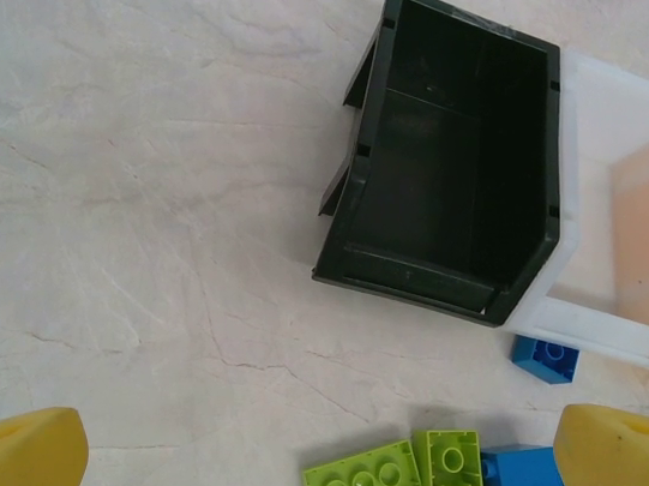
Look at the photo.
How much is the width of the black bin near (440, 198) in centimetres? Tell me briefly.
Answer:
About 12.2 cm across.
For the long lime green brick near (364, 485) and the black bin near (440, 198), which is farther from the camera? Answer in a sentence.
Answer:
I'd go with the black bin.
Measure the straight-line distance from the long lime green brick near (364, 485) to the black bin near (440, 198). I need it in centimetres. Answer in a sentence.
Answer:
They're about 19.4 cm apart.
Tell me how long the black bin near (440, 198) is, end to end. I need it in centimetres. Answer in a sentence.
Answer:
I'd guess 18.3 cm.
